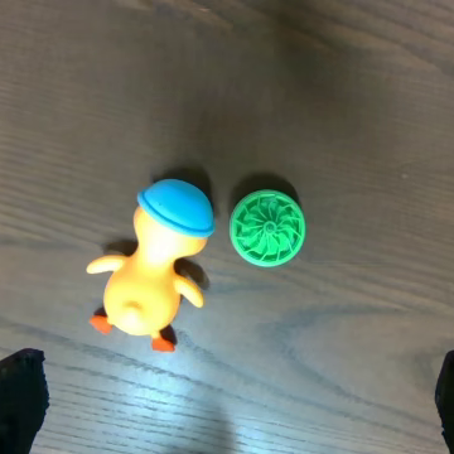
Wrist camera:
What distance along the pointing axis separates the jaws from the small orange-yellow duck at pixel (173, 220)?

About 157 millimetres along the axis.

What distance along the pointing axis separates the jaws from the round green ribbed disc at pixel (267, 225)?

About 177 millimetres along the axis.

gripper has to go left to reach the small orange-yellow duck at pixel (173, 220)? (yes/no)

yes

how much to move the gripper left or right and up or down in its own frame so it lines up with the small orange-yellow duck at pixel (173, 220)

The gripper should go 38 millimetres left and 34 millimetres down.

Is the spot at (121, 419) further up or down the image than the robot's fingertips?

The spot at (121, 419) is further down in the image.

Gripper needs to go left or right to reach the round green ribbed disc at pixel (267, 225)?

Should be right.

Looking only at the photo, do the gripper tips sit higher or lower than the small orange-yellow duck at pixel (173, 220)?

The gripper tips are lower in the photo.

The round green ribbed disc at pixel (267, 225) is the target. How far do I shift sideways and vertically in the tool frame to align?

Aligning the claw with the round green ribbed disc at pixel (267, 225) in the gripper's frame takes 22 millimetres right and 47 millimetres down.

